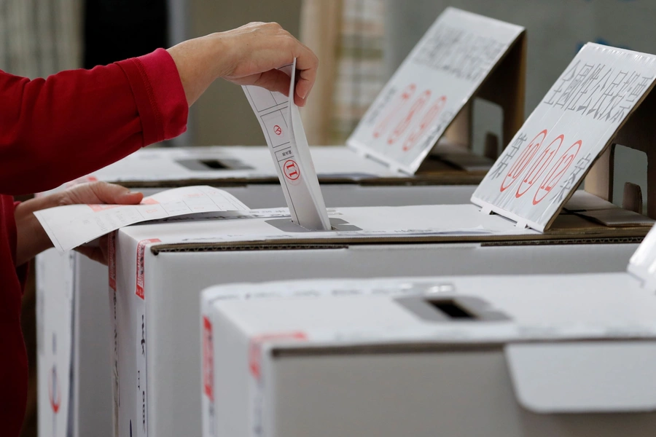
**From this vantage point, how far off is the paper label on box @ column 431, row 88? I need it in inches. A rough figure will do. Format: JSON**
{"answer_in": 71}

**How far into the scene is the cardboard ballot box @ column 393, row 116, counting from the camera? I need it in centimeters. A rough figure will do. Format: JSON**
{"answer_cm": 186}

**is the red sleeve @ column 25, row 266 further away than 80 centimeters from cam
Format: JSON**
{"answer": true}

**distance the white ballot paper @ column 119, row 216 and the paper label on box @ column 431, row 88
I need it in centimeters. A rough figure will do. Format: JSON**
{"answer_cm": 56}

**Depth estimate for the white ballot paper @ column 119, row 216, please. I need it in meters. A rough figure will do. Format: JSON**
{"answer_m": 1.40}

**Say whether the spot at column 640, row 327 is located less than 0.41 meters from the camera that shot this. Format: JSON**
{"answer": false}

